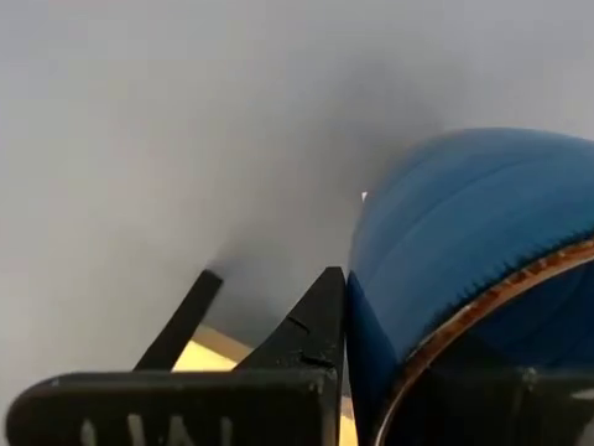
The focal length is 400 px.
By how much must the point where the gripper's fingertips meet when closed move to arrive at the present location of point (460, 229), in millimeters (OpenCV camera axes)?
(11, -17, -39)

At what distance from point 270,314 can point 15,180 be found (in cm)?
13.5

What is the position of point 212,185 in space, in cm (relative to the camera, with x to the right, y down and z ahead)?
(-3.8, -1.7, 18.6)

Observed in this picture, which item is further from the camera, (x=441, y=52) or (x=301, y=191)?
(x=301, y=191)

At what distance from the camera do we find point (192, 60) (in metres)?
0.17

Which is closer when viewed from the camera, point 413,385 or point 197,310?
point 413,385

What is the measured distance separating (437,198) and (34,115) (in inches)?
7.09

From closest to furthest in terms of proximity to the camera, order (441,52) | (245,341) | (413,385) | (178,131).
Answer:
(413,385)
(441,52)
(178,131)
(245,341)

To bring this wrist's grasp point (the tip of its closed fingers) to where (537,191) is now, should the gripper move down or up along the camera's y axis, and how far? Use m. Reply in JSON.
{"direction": "up", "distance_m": 0.024}

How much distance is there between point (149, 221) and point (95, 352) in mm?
87

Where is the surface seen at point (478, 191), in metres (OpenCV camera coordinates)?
(0.035, -0.006, 0.074)

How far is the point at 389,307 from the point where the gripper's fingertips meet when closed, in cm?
3.8

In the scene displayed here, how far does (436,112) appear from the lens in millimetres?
165

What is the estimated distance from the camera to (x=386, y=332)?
68mm

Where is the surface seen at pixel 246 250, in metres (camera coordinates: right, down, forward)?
(-0.024, 0.013, 0.196)

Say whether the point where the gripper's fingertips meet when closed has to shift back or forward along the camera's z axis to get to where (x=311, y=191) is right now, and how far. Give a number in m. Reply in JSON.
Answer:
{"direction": "forward", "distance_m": 0.074}

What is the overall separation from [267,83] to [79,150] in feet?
0.30

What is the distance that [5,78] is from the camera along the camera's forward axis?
6.99 inches

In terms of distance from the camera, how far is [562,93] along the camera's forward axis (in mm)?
157

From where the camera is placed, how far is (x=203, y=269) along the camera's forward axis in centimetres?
20.1

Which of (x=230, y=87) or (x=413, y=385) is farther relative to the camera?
(x=230, y=87)

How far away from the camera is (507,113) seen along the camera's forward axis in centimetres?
16.2

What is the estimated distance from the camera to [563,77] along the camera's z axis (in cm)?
15.5

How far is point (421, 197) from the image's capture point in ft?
0.29

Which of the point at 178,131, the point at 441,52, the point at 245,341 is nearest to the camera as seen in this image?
the point at 441,52

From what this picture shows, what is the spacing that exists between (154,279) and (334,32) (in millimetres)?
143

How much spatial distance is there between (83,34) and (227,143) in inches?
2.78
